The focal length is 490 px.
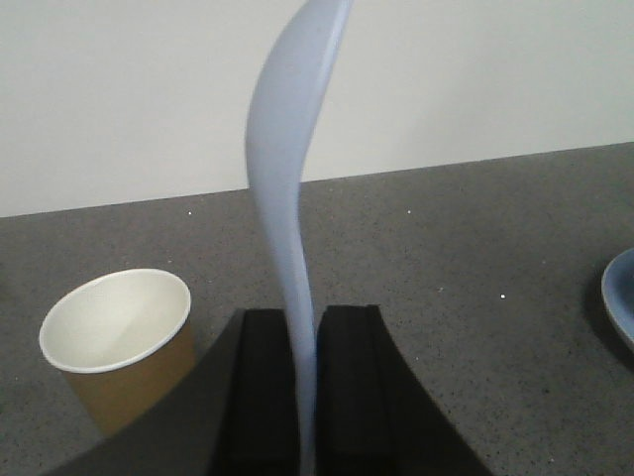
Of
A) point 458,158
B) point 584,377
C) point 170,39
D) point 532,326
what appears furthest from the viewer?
point 458,158

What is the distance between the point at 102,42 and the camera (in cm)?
58.3

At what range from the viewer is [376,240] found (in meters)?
0.575

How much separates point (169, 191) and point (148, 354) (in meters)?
0.441

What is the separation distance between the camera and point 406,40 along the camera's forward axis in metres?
0.631

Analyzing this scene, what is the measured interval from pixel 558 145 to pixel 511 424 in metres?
0.512

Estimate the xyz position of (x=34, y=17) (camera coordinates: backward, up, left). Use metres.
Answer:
(-0.561, 0.227, 0.309)

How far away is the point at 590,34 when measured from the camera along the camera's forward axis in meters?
0.661

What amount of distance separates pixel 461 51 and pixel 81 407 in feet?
1.934

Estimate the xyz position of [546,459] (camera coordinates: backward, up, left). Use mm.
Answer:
(-339, -166, -164)

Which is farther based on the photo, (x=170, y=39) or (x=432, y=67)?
(x=432, y=67)

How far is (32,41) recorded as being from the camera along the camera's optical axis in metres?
0.572

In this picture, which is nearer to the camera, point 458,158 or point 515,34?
point 515,34

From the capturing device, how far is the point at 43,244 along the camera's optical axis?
2.015 feet

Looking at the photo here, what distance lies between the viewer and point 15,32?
1.853 feet

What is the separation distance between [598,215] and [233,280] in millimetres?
436

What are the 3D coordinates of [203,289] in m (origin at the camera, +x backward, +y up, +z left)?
(-0.518, -0.075, 0.108)

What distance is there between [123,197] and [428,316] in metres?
0.449

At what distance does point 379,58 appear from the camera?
0.637 metres

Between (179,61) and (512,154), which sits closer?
(179,61)

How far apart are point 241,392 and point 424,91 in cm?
64.1

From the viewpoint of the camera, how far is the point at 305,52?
0.086 metres

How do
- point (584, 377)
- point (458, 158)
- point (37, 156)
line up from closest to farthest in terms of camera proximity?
point (584, 377)
point (37, 156)
point (458, 158)
